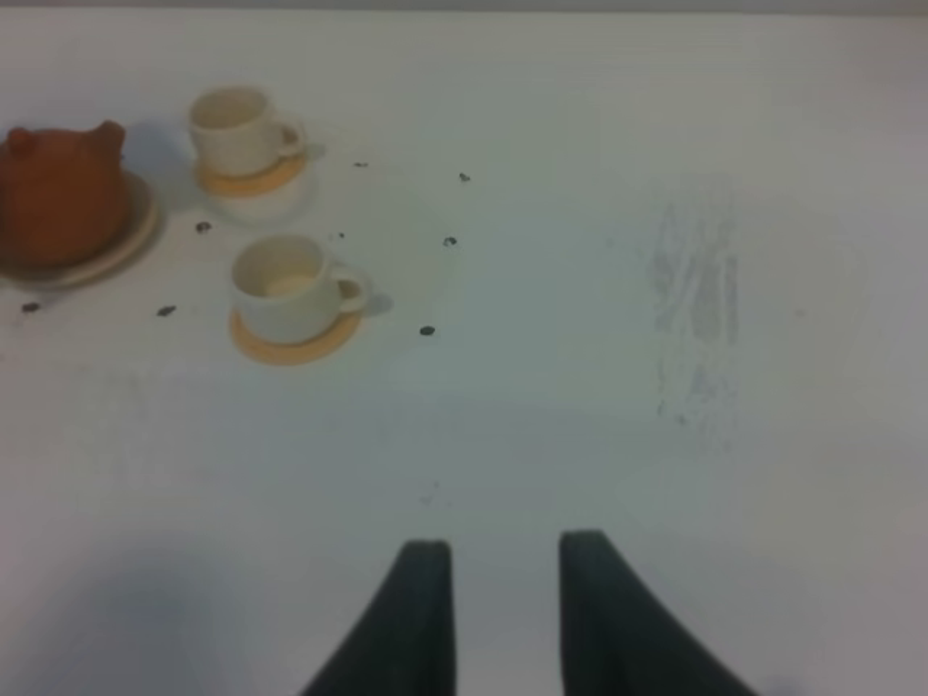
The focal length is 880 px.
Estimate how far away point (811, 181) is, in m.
0.536
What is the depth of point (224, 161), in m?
0.563
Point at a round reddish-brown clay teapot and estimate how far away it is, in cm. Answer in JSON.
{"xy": [63, 181], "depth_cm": 49.9}
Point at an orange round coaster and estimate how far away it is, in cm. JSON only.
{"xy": [229, 187], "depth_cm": 57.4}
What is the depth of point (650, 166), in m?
0.559
